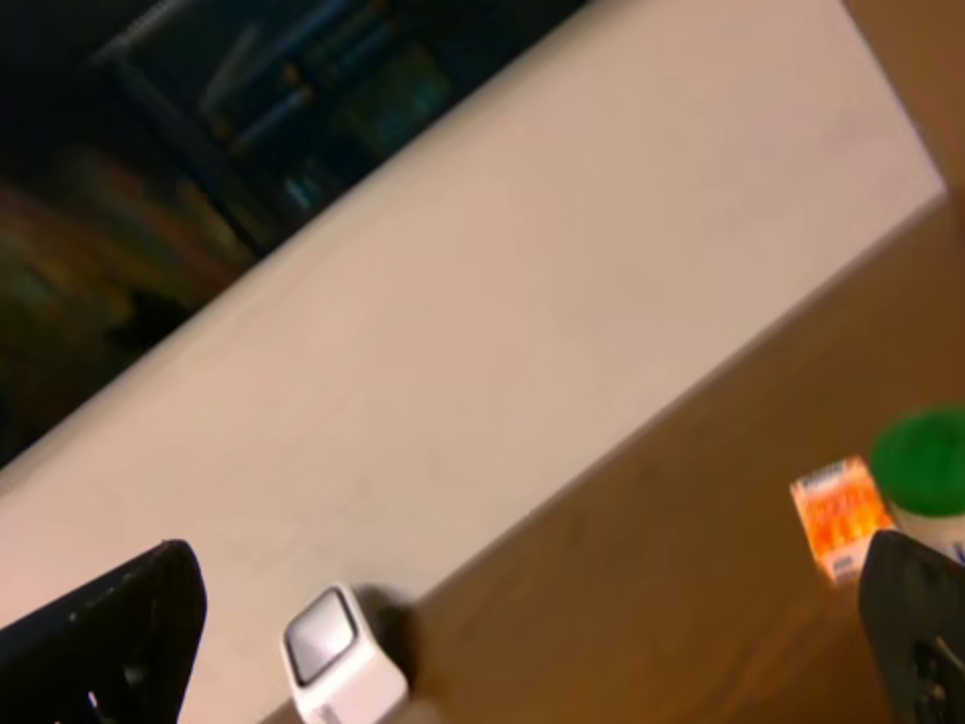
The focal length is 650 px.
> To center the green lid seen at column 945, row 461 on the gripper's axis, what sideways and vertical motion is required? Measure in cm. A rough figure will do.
right: 22 cm, down: 11 cm
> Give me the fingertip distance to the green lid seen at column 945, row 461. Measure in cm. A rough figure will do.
32 cm
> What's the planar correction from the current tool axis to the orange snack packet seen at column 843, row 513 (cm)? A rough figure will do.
right: 20 cm, down: 19 cm
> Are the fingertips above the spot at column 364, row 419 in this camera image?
no
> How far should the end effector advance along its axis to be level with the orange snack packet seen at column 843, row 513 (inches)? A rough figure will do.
10 in
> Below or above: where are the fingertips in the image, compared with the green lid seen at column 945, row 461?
below
